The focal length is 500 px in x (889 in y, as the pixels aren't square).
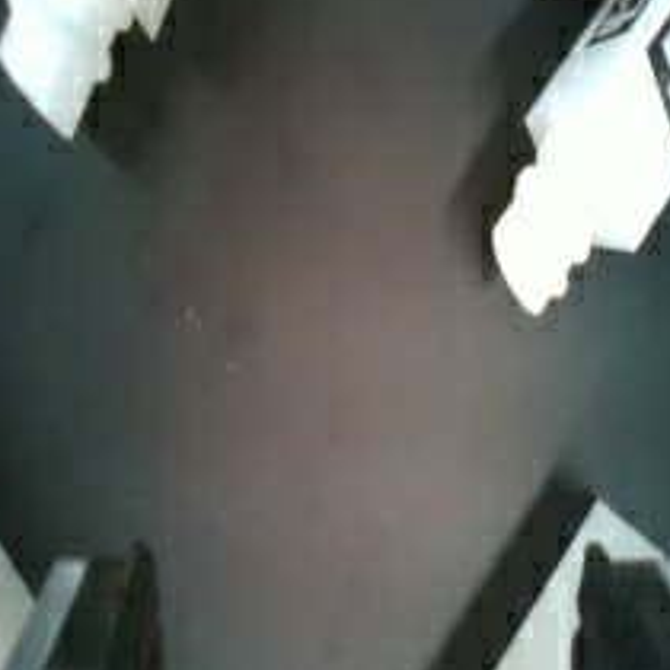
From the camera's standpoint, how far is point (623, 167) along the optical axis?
147 mm

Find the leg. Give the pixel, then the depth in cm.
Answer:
(572,205), 15.2 cm

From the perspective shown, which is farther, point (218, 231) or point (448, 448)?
point (448, 448)

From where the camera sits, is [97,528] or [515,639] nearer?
[97,528]

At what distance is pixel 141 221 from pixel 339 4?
0.071 m

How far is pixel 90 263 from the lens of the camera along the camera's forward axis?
0.150m

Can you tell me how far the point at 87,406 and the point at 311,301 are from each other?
0.070 m

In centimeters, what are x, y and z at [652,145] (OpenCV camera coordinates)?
(9.3, -3.1, 14.8)

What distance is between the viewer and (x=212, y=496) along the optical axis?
0.532 feet

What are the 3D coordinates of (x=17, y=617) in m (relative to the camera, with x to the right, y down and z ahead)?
(-0.082, 0.041, 0.131)

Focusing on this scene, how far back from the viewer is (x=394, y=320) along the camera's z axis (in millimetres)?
169

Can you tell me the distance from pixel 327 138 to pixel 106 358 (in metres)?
0.077

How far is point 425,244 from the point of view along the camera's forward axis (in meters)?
0.169

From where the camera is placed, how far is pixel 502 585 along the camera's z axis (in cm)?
18.5

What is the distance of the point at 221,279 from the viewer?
15.7 centimetres

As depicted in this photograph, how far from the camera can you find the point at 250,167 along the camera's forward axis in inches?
6.15

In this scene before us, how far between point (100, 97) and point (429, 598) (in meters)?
0.141
